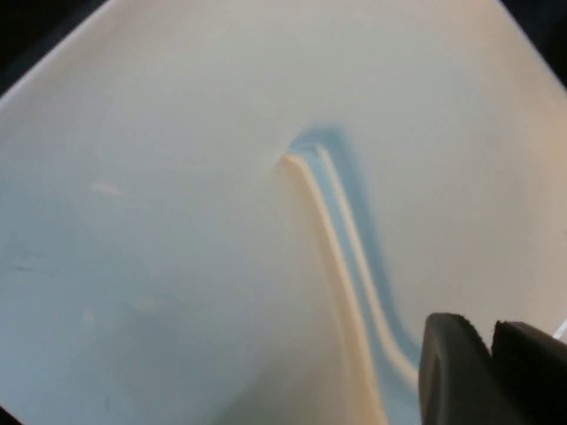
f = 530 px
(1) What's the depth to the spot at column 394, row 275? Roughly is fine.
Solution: Approximately 22 centimetres
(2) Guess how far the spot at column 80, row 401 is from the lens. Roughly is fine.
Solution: Approximately 19 centimetres
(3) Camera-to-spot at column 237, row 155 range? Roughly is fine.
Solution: Approximately 20 centimetres
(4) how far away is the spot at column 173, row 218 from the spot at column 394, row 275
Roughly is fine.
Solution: Approximately 9 centimetres
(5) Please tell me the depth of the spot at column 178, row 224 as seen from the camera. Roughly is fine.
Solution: Approximately 20 centimetres
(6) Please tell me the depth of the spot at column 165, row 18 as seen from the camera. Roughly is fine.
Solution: Approximately 19 centimetres
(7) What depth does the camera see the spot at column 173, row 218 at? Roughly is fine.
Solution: Approximately 20 centimetres
